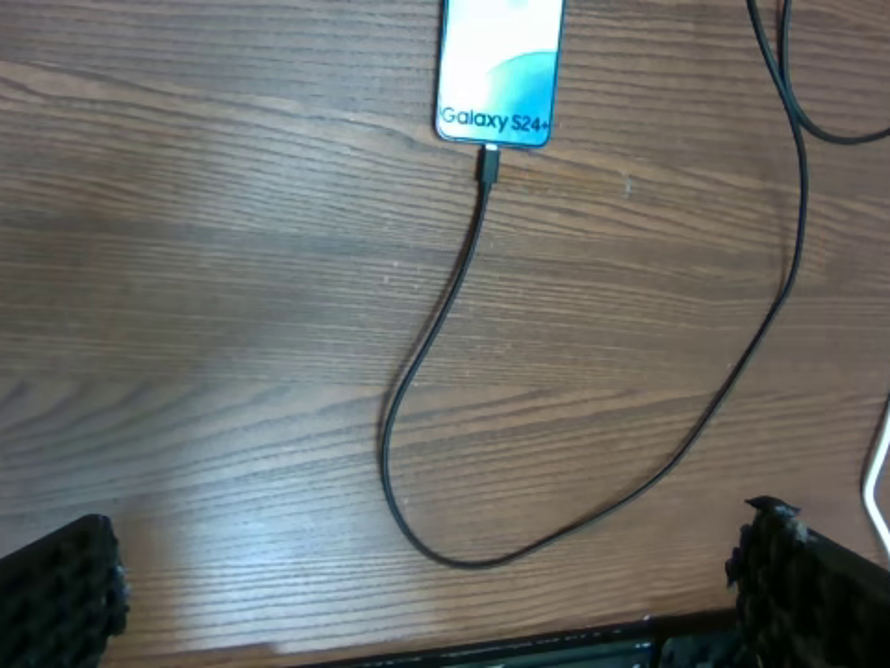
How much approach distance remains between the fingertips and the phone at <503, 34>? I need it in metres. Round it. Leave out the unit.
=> 0.32
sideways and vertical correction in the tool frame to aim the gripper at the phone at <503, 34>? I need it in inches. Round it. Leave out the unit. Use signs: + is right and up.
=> 2, 3
